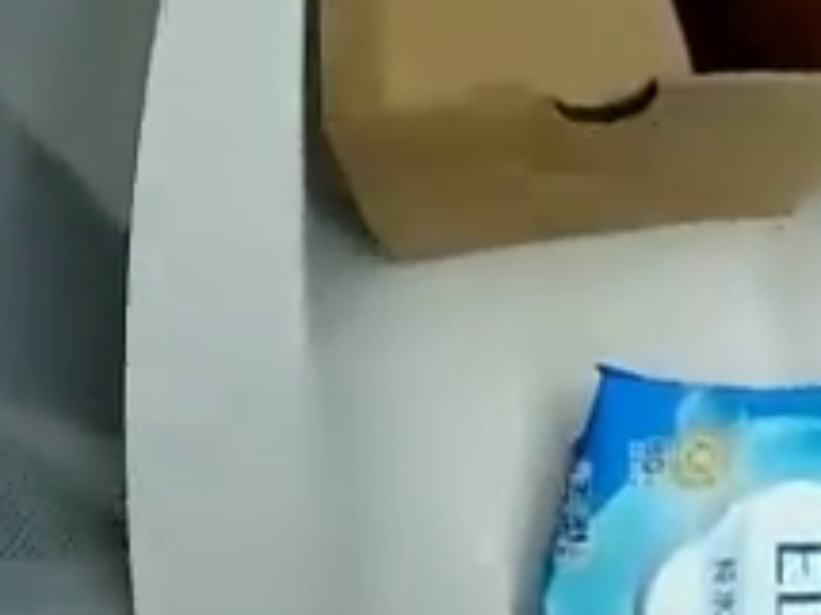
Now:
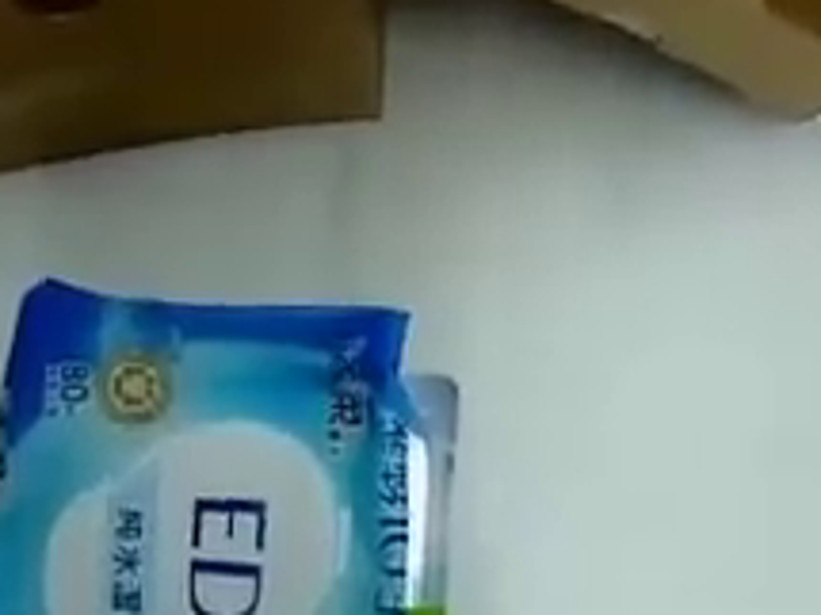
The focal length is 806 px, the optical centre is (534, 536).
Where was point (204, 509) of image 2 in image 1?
[784, 553]
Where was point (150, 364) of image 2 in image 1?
[714, 438]
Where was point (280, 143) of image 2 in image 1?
[713, 236]
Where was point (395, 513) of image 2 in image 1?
out of view
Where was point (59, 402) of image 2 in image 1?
[640, 474]
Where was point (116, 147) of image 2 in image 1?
[561, 236]
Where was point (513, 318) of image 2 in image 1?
out of view
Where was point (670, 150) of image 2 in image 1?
out of view
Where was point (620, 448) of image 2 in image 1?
out of view
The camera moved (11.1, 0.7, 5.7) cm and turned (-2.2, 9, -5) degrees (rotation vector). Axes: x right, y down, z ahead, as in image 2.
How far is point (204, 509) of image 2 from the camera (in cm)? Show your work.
Same point in image 1: (784, 553)
Lens distortion: too large to triangulate
Depth by eye ≈ 17.4 cm
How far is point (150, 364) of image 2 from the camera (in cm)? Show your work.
Same point in image 1: (714, 438)
Lens distortion: too large to triangulate
Depth by eye ≈ 17.2 cm
